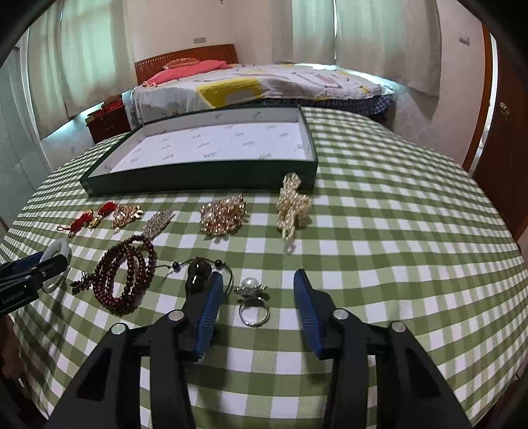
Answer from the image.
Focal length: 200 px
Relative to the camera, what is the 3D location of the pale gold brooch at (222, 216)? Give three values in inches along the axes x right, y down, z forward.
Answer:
(-1.1, -0.3, 6.6)
